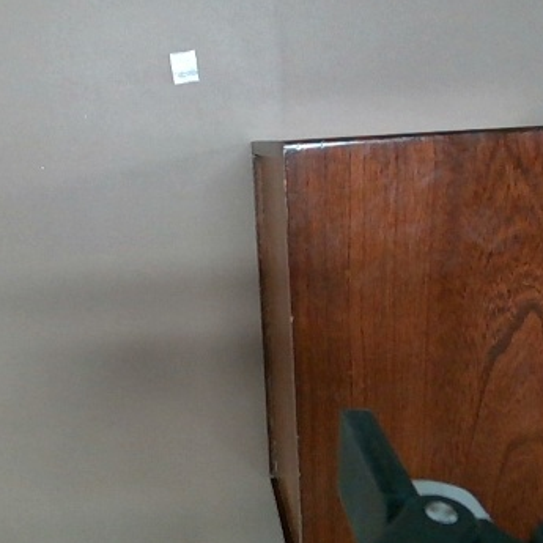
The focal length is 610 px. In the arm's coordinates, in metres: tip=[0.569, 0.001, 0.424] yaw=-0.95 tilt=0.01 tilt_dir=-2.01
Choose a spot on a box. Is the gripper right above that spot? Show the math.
Box: pixel (479, 329)
Where the gripper would land: (187, 212)
Error right in the image ≈ 0.192 m
Error up in the image ≈ -0.053 m
Image right, in the arm's axes = (cos(yaw), sin(yaw)) = (cos(-0.95), sin(-0.95)) = (0.582, -0.813)
Image up, in the arm's axes = (-sin(yaw), cos(yaw)) = (0.813, 0.582)
Move = error right * image right + error up * image up = 0.192 * (0.582, -0.813) + (-0.053) * (0.813, 0.582) = (0.069, -0.187) m
Target = tip + move = (0.569, 0.001) + (0.069, -0.187) = (0.638, -0.186) m
Length of the move = sqrt(0.069^2 + (-0.187)^2) = 0.199 m
Lined up (within 0.02 m)? 0.199 >= 0.02, so no
